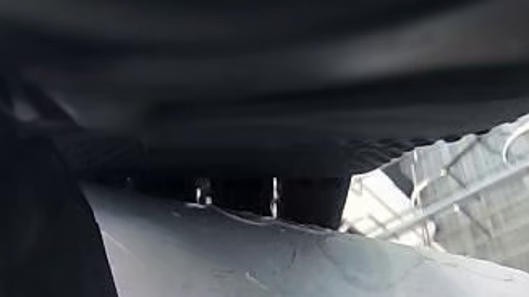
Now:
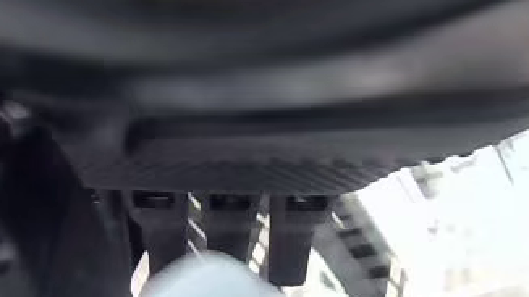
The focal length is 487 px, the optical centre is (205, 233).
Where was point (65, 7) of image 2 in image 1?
moved
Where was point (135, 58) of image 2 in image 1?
moved
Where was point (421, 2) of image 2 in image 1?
moved
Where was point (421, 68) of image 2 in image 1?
moved
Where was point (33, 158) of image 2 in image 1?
on the gripper
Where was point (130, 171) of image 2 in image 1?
on the gripper
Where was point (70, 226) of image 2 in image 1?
on the gripper
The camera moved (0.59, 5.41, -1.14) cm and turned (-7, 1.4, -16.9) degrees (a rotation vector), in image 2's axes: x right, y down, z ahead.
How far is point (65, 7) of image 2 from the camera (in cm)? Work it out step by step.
Match in image 1: it moved, so can't triangulate
Depth by eye ≈ 4.6 cm
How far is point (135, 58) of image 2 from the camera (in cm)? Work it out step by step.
Match in image 1: it moved, so can't triangulate
Depth by eye ≈ 5.1 cm
